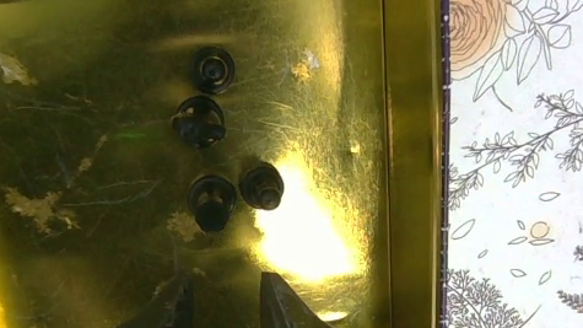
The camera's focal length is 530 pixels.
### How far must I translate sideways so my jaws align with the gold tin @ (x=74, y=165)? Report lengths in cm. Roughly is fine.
left by 6 cm

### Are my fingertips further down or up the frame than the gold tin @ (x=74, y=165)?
down

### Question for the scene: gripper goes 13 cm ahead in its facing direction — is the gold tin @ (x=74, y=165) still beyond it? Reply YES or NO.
NO

